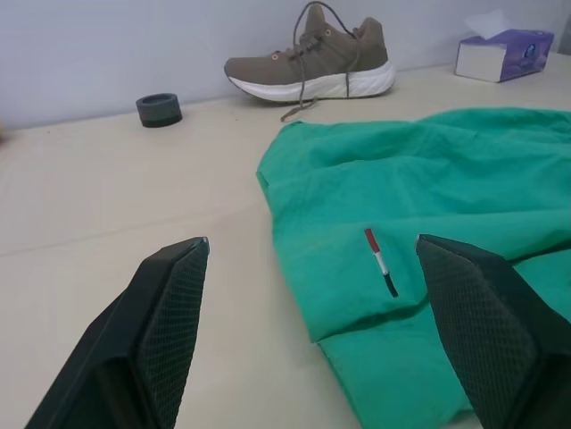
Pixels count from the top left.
(1) How far does the camera sit from the spot at pixel column 386, row 359?
Solution: 15.9 cm
(2) What's the z-distance of the spot at pixel column 428, row 264 from the camera?
Solution: 9.7 cm
(3) Along the viewing direction, how far away is the spot at pixel column 376, row 351?
Solution: 16.3 cm
(4) Depth to the spot at pixel column 146, row 111, please.
Solution: 52.4 cm
